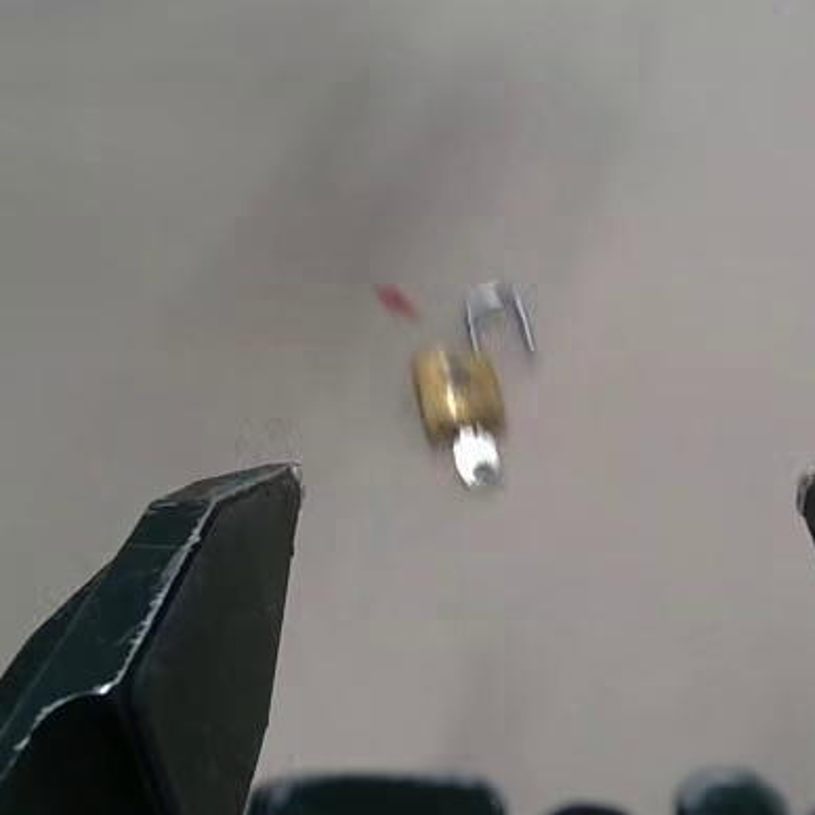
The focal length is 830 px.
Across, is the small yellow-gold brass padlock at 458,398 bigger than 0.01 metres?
yes
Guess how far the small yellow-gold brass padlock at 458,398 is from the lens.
approximately 0.245 metres
